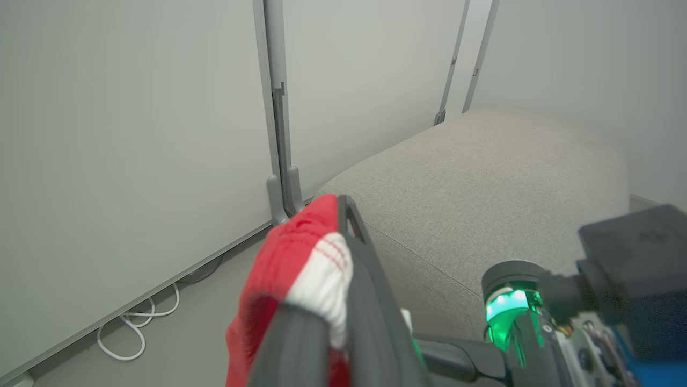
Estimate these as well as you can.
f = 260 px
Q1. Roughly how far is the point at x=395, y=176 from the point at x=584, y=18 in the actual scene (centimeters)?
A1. I'd say 101.0 cm.

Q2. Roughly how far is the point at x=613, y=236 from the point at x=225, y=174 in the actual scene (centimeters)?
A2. I'd say 70.4 cm.

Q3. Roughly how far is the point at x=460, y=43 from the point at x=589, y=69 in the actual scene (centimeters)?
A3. I'd say 54.8 cm.

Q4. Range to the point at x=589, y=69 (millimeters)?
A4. About 942 mm from the camera.

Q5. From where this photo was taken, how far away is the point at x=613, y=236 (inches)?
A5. Looks like 3.0 in.

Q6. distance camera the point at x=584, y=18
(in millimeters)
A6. That's 896 mm.

